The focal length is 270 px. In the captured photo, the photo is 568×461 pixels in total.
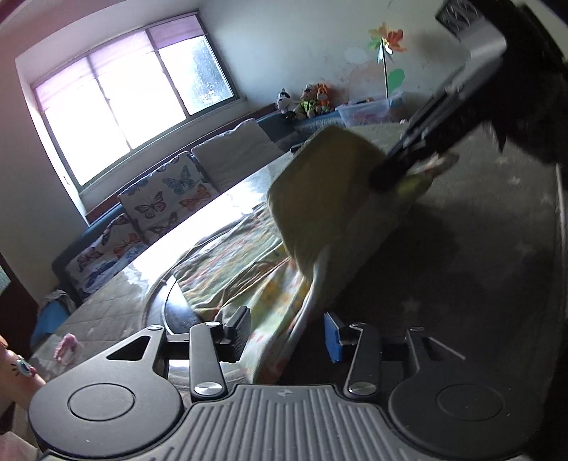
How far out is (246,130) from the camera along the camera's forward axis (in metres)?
1.97

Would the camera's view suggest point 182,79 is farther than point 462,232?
Yes

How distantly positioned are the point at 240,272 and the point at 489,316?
0.882 ft

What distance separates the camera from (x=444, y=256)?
0.22 meters

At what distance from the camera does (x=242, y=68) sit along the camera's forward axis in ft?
7.97

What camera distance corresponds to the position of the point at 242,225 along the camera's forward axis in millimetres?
447

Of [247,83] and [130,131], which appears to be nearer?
[130,131]

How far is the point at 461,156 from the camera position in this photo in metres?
0.35

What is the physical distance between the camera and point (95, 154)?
2043mm

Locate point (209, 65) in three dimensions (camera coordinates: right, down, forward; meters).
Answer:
(-0.915, -2.196, 2.494)

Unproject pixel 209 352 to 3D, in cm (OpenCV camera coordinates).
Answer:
(-2.5, 3.5, 8.1)

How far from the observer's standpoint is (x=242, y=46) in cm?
217.2

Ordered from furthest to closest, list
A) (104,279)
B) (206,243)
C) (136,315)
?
(104,279)
(206,243)
(136,315)

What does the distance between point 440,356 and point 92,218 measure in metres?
2.37

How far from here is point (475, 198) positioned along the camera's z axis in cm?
25.8

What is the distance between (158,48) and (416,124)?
10.460 feet

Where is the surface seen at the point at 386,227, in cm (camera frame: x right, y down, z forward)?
(8.3, -1.7, 20.7)

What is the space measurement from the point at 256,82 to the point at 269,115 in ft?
1.95

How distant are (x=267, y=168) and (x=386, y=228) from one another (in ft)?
1.86

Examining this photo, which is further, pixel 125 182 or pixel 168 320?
pixel 125 182

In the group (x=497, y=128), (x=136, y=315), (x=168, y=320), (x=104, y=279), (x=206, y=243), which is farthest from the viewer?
(x=104, y=279)

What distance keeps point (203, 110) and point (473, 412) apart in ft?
10.43

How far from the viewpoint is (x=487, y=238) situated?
0.20 meters
